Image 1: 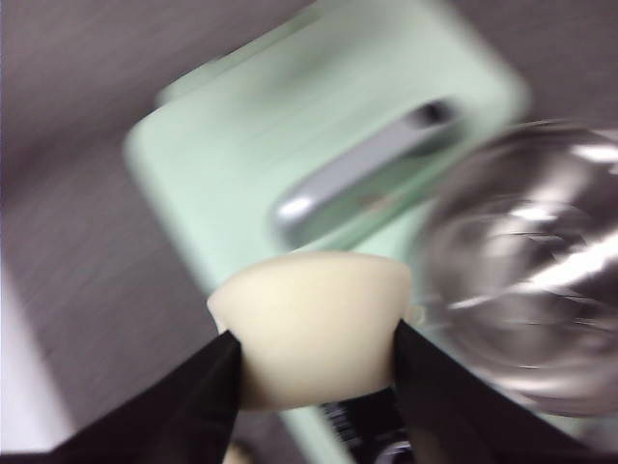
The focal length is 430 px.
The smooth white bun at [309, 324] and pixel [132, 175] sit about 0.354 m from each other.
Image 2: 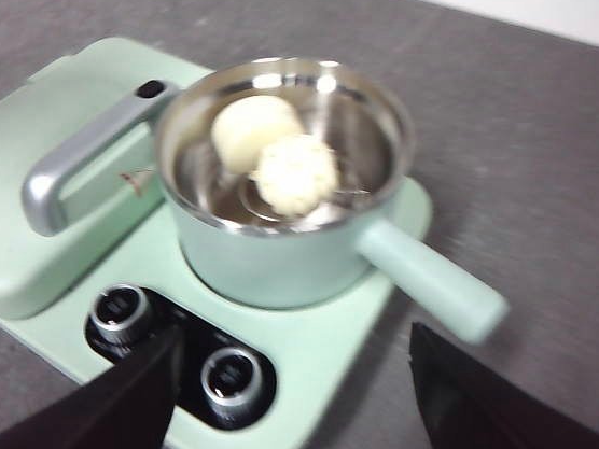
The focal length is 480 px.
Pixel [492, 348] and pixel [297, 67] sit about 0.249 m from each other.
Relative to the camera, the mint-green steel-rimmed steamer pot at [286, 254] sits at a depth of 0.268 m.
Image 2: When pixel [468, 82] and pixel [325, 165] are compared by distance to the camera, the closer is pixel [325, 165].
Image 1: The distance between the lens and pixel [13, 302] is 0.366 m.
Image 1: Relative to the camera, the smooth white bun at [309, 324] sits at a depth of 0.101 m.
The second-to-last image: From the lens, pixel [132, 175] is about 0.404 m away.
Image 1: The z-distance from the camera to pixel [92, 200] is 0.396 m.
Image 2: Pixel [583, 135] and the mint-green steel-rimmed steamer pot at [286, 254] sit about 0.401 m from each other.
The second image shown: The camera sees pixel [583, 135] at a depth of 0.509 m.
